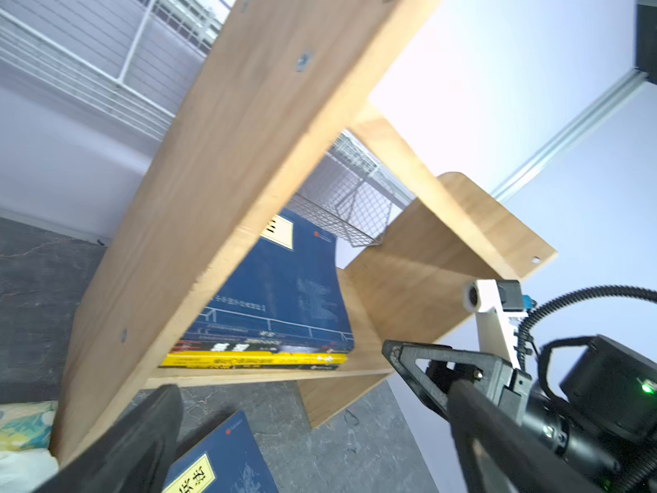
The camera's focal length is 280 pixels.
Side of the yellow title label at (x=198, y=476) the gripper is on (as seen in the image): right
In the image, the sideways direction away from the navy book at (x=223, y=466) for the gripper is right.
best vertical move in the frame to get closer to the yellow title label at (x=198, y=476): down
